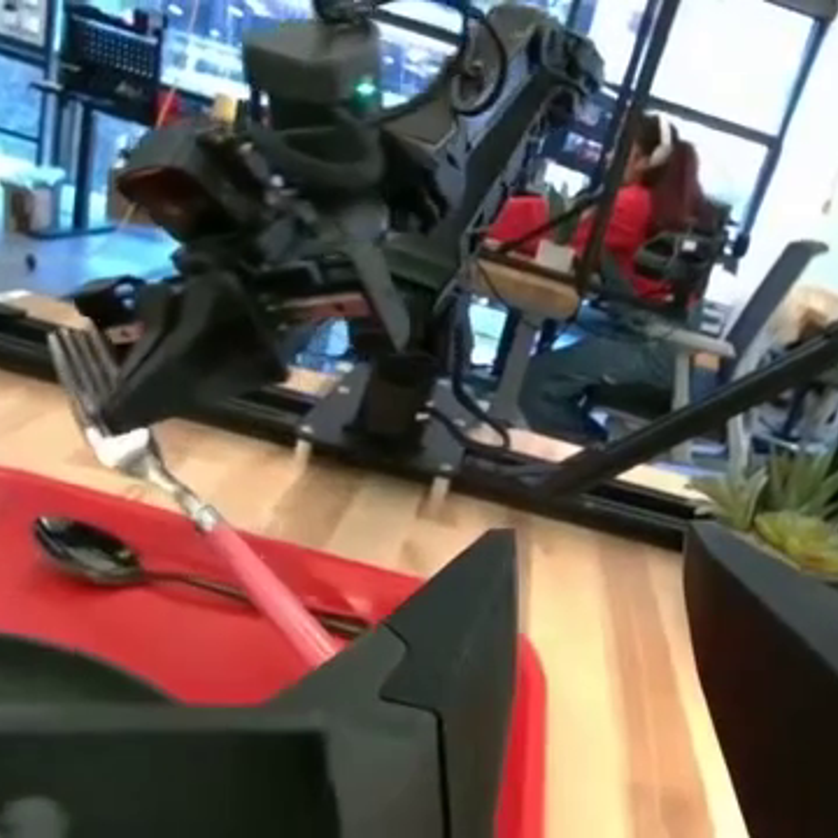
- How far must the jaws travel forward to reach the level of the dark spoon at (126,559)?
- 23.9 centimetres.
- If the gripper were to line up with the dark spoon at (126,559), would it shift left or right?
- Left.
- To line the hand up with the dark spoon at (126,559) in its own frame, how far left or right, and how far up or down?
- 21.6 centimetres to the left and 13.9 centimetres down.
